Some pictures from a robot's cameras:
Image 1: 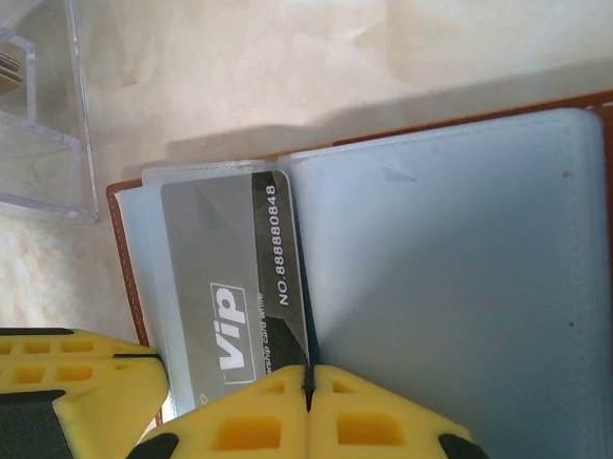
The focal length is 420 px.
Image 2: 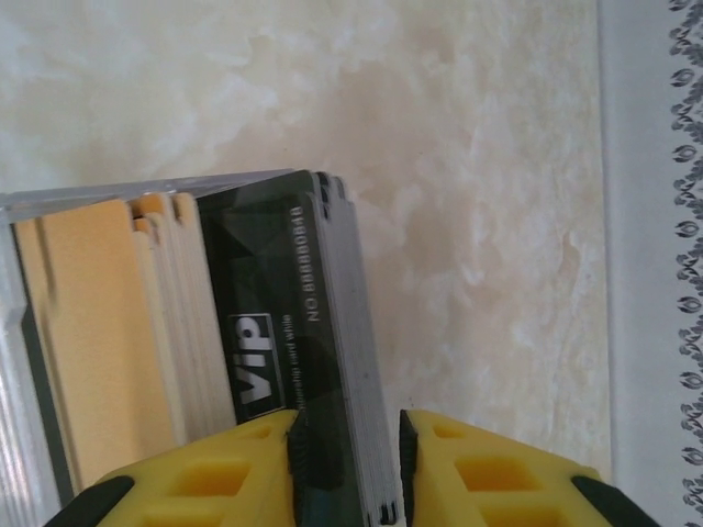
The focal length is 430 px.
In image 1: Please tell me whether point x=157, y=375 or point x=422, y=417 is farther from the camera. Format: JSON {"value": "point x=157, y=375"}
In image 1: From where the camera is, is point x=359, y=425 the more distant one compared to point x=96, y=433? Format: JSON {"value": false}
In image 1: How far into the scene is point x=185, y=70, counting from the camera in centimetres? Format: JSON {"value_cm": 12.5}
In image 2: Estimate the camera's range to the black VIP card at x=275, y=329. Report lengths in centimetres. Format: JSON {"value_cm": 10.8}
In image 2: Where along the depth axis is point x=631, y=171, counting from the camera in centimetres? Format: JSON {"value_cm": 35.8}
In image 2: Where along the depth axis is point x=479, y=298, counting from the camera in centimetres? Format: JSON {"value_cm": 25.3}
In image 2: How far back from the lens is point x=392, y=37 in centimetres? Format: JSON {"value_cm": 21.8}
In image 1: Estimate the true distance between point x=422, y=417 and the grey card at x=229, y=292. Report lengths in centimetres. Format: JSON {"value_cm": 5.7}
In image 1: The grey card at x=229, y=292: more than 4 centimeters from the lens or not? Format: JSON {"value": true}
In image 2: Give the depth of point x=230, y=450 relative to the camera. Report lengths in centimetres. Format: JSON {"value_cm": 7.2}
